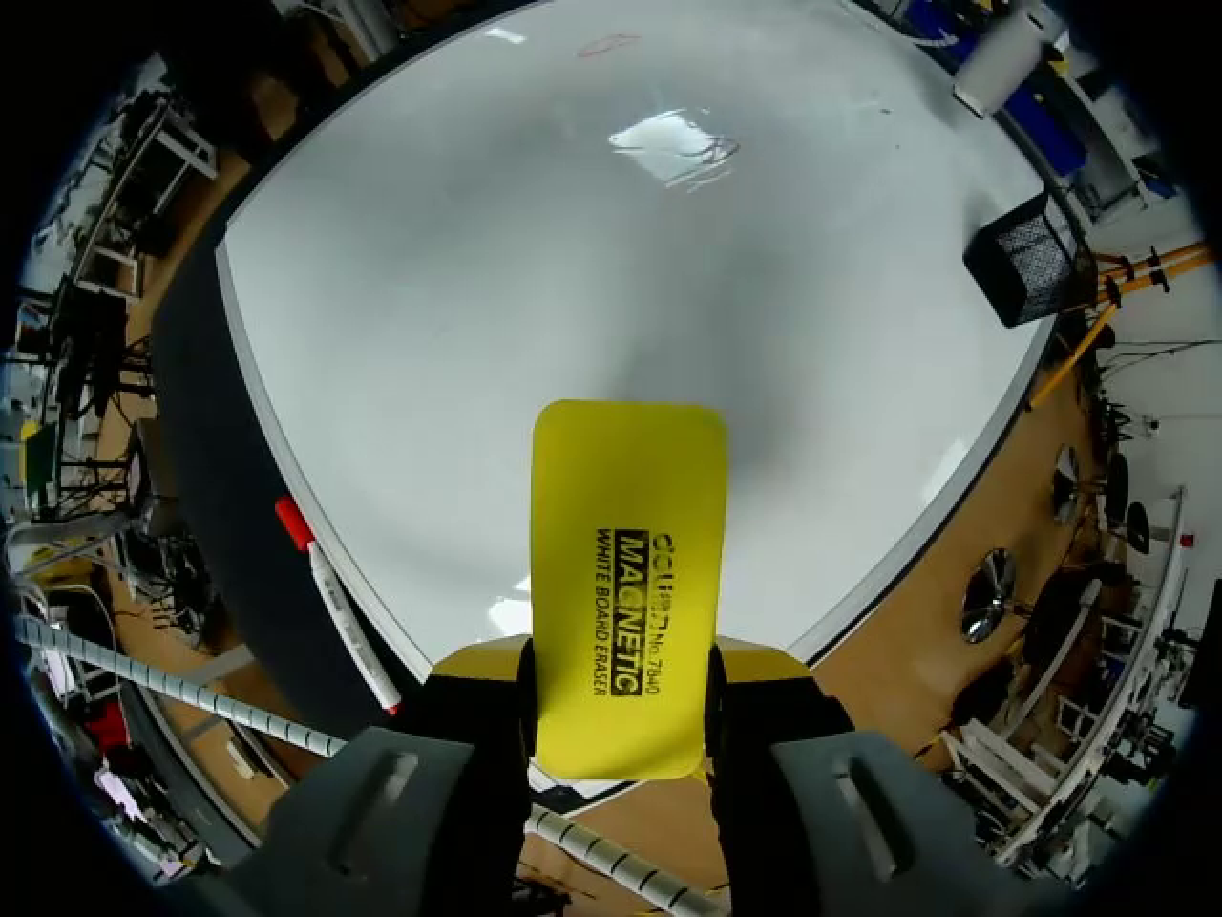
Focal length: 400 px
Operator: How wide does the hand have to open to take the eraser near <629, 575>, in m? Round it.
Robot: About 0.04 meters, judging by the image.
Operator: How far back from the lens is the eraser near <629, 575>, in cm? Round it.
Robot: It's about 9 centimeters away.
